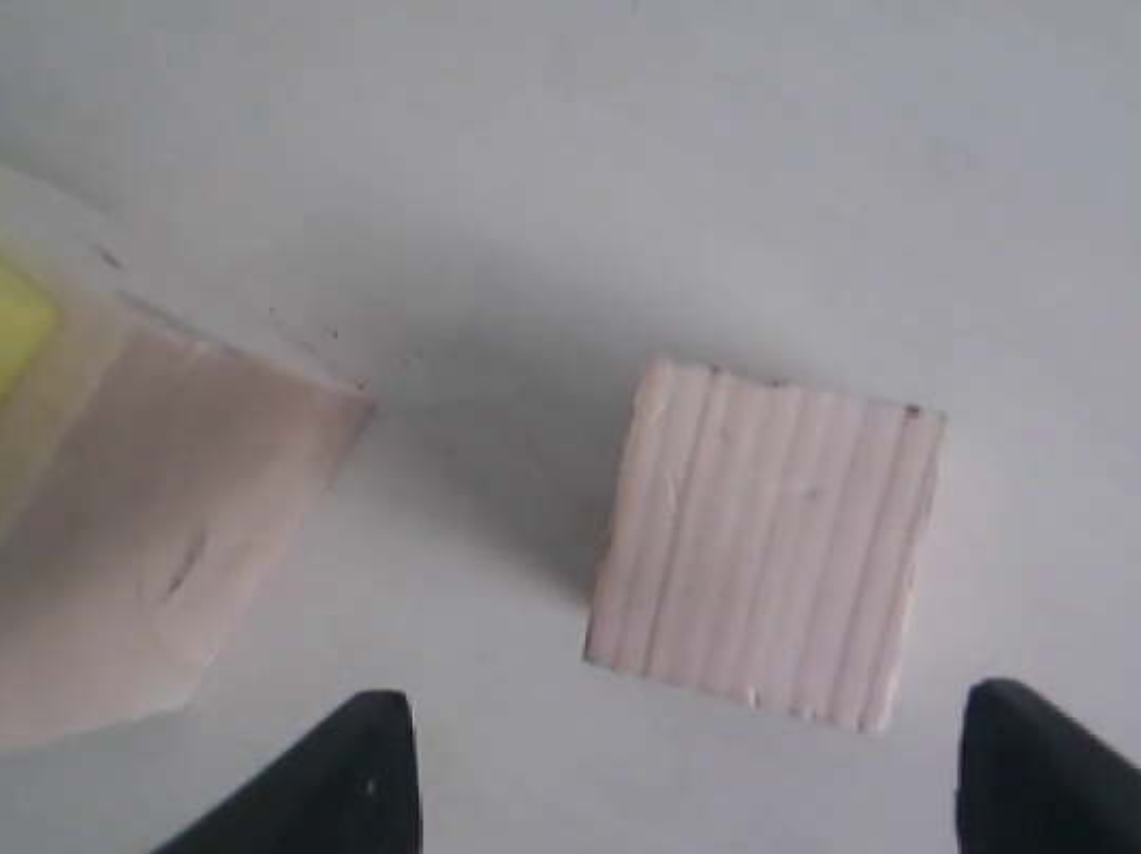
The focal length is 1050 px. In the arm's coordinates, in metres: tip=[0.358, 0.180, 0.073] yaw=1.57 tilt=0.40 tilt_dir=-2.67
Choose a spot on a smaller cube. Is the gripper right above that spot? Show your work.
Smaller cube: at (770, 541)
Spot straight below the gripper: (732, 692)
Gap right in the image ≈ 0.005 m
Gap up in the image ≈ 0.023 m
Image right, in the arm's axes = (cos(yaw), sin(yaw)) = (cos(1.57), sin(1.57)) = (0.001, 1.000)
Image up, in the arm's axes = (-sin(yaw), cos(yaw)) = (-1.000, 0.001)
Move = gap right * image right + gap up * image up = 0.005 * (0.001, 1.000) + 0.023 * (-1.000, 0.001) = (-0.023, 0.005) m
Target = tip + move = (0.358, 0.180) + (-0.023, 0.005) = (0.335, 0.185) m
Distance to move = sqrt((-0.023)^2 + 0.005^2) = 0.024 m
Lined up (within 0.02 m)? 0.024 >= 0.02, so no
